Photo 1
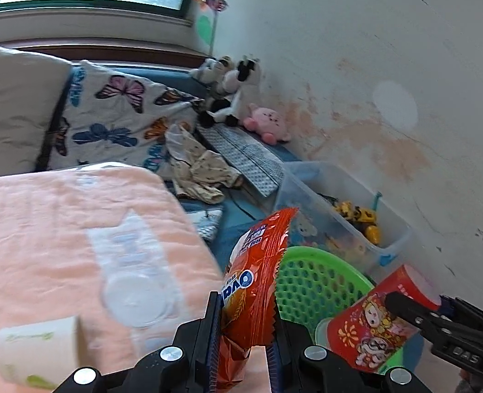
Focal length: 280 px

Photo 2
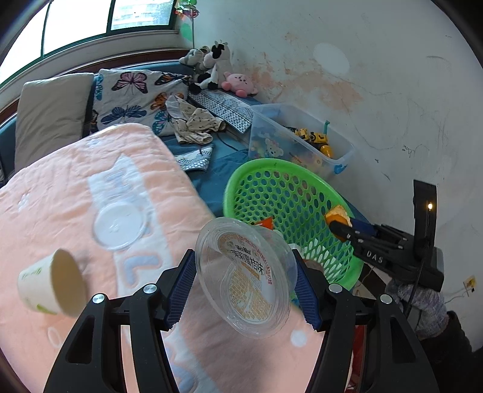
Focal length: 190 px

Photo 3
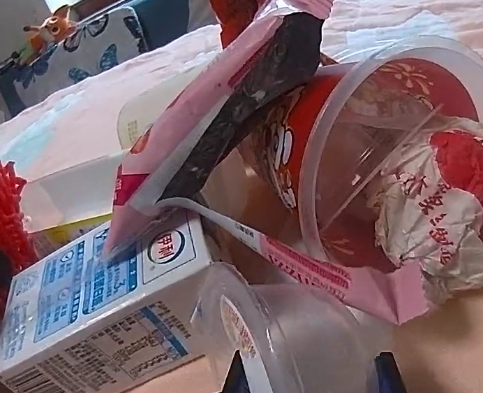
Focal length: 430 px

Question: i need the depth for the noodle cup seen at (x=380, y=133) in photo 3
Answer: 125 mm.

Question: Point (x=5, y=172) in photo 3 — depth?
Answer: 219 mm.

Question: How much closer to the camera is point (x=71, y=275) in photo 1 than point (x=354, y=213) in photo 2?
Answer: 506 mm.

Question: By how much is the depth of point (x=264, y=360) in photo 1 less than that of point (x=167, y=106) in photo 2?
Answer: 571 mm.

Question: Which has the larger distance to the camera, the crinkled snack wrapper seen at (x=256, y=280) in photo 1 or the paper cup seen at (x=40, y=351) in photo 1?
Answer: The paper cup.

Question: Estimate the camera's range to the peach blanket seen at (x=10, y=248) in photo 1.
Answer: 275 mm.

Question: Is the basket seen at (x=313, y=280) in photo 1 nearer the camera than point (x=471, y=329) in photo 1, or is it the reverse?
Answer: Point (x=471, y=329) in photo 1.

